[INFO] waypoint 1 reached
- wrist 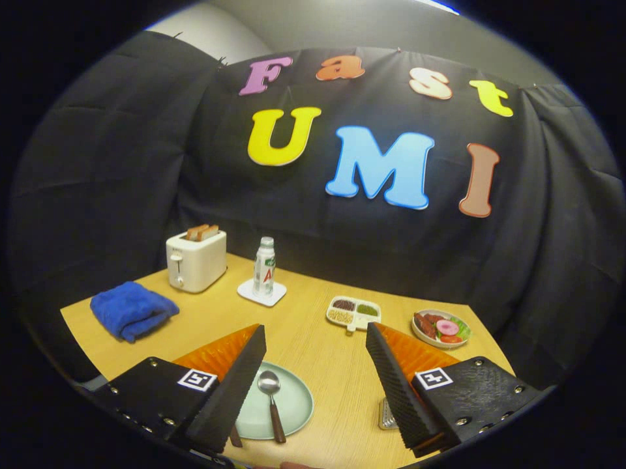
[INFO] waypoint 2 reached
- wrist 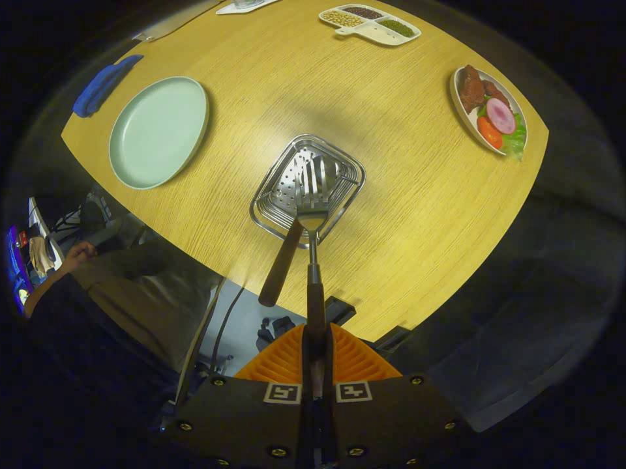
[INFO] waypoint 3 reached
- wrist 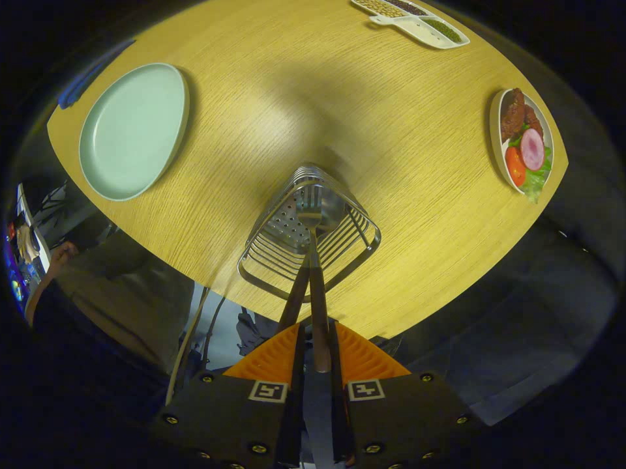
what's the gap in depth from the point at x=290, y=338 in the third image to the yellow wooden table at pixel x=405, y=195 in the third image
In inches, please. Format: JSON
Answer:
{"value_in": 4.7}
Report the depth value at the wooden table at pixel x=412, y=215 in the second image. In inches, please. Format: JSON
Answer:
{"value_in": 11.2}
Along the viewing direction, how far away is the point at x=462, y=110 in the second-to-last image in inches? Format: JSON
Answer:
{"value_in": 7.9}
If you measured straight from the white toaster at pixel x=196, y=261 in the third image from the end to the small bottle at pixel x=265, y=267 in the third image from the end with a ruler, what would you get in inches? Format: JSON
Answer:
{"value_in": 8.0}
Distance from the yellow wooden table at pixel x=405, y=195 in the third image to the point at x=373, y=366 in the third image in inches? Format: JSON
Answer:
{"value_in": 8.3}
